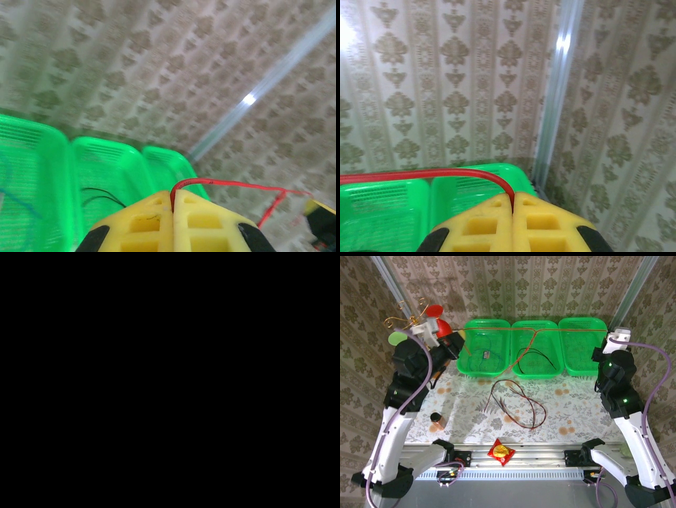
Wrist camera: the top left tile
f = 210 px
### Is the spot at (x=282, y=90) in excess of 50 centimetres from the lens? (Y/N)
Y

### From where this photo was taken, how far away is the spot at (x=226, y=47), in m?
~0.678 metres

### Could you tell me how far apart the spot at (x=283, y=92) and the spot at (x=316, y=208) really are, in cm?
~54.7 centimetres

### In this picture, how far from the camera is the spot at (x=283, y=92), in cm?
~82.5 centimetres

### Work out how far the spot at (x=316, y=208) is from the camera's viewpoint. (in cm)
~40.1 centimetres

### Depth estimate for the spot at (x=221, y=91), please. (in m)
~0.823 metres

